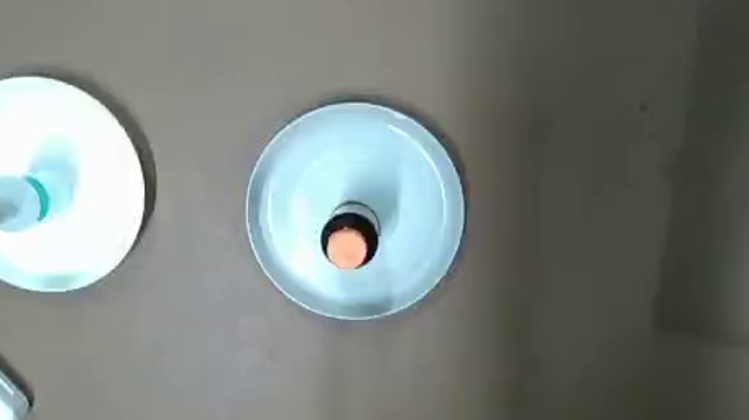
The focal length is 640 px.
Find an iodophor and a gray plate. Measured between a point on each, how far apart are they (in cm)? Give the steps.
Iodophor: at (350, 245), depth ≈ 45.9 cm
Gray plate: at (284, 268), depth ≈ 56.0 cm
Gap in the image plane ≈ 6.1 cm
Depth gap = 56.0 - 45.9 = 10.1 cm
Distance = sqrt(gap in the image plane^2 + depth gap^2) = sqrt(6.1^2 + 10.1^2) = 11.8 cm
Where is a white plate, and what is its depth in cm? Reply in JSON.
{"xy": [84, 251], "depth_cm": 56.2}
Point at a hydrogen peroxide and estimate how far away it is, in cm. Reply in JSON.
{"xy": [15, 204], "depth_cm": 50.4}
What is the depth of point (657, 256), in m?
0.555
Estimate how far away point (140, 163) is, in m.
0.543
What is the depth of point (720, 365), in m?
0.574
